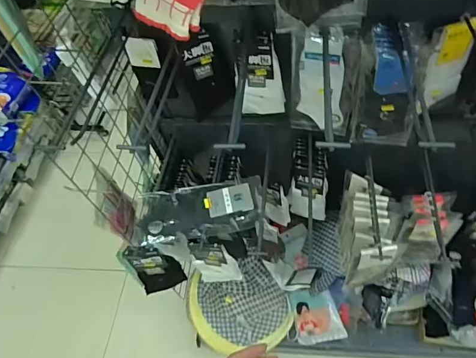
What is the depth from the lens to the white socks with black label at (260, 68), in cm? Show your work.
Opposite edges: (264, 30), (263, 115)
Real span across the view ~ 17.0 cm
Span in the image = sqrt((264 - 263)**2 + (115 - 30)**2) = 85 px
Focal length ~ 380 px
Distance = focal length * real span / span in the image = 380 * 17.0 / 85 = 76.0 cm
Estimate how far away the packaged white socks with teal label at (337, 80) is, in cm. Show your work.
Opposite edges: (336, 27), (334, 135)
Real span across the view ~ 21.6 cm
Span in the image = sqrt((336 - 334)**2 + (135 - 27)**2) = 108 px
Distance = focal length * real span / span in the image = 380 * 21.6 / 108 = 76.0 cm
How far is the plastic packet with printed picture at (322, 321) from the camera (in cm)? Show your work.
Opposite edges: (306, 291), (316, 344)
Real span across the view ~ 18.0 cm
Span in the image = sqrt((316 - 306)**2 + (344 - 291)**2) = 54 px
Distance = focal length * real span / span in the image = 380 * 18.0 / 54 = 126.7 cm
